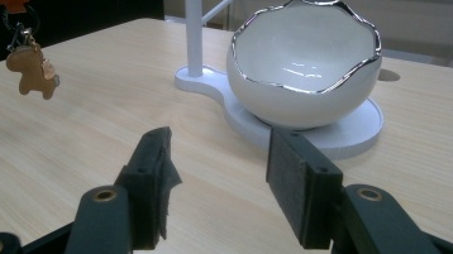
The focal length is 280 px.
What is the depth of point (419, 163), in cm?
24.3
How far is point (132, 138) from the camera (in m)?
0.283
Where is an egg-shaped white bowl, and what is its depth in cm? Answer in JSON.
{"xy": [304, 57], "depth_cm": 29.2}
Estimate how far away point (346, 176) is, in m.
0.232
